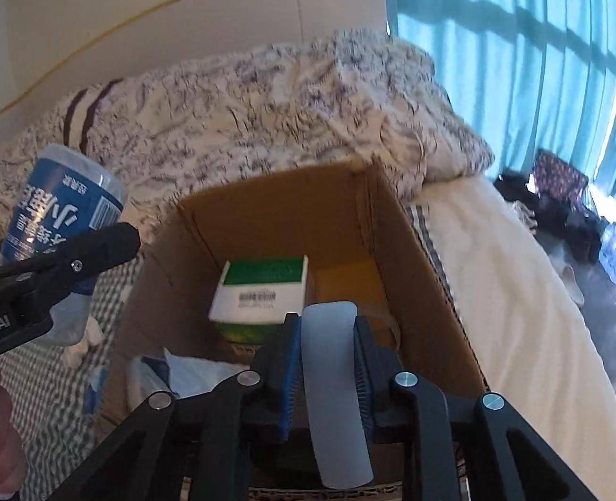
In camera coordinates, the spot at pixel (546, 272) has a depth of 11.9 inches.
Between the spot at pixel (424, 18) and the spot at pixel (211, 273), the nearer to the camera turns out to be the spot at pixel (211, 273).
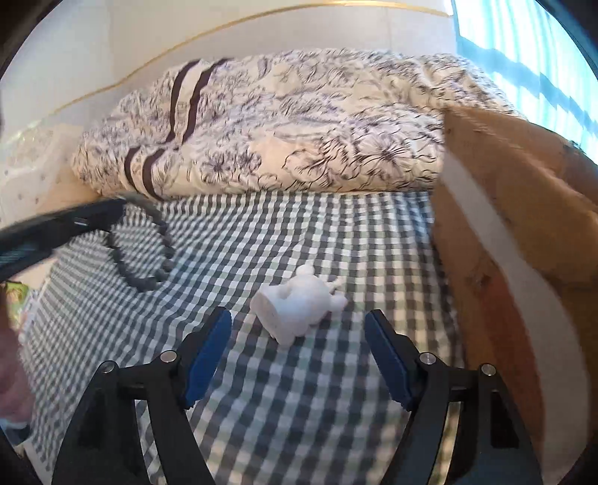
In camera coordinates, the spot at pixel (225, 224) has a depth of 12.9 inches.
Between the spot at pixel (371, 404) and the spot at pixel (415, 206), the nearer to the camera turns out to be the spot at pixel (371, 404).
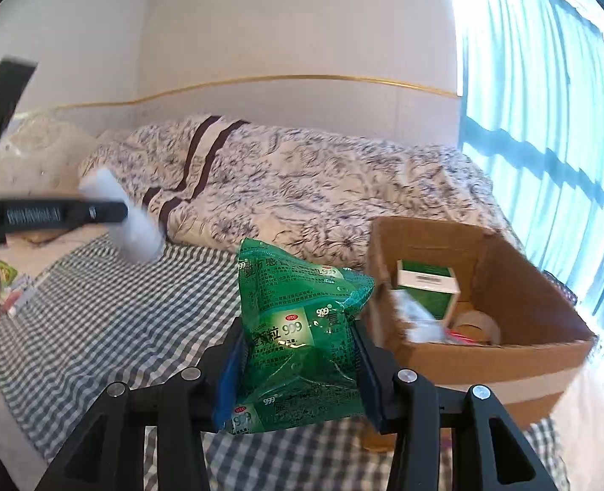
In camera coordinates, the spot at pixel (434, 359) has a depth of 5.6 inches.
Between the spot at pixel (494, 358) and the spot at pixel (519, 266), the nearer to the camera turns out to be the spot at pixel (494, 358).
